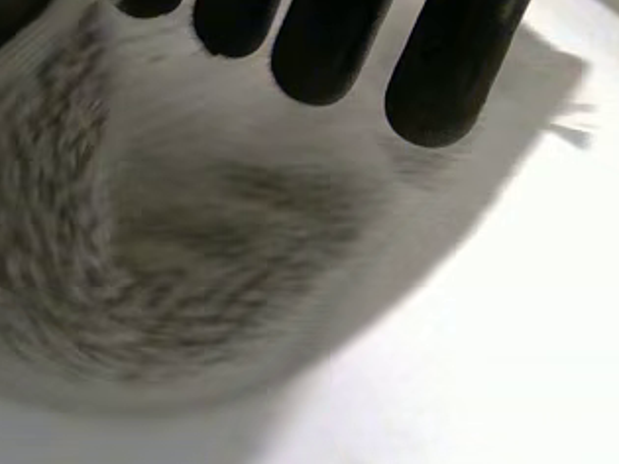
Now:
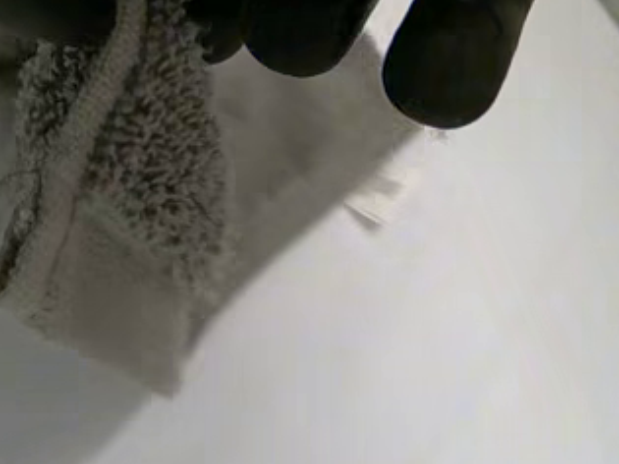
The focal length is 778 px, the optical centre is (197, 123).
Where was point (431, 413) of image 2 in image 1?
out of view
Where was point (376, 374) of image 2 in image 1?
out of view
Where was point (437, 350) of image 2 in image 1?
out of view
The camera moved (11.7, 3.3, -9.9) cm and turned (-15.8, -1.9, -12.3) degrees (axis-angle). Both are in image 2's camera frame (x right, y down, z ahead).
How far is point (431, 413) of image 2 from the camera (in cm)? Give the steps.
Same point in image 1: out of view, so can't triangulate
Estimated depth ≈ 32.5 cm
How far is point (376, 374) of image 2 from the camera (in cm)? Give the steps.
Same point in image 1: out of view, so can't triangulate
Estimated depth ≈ 31.6 cm
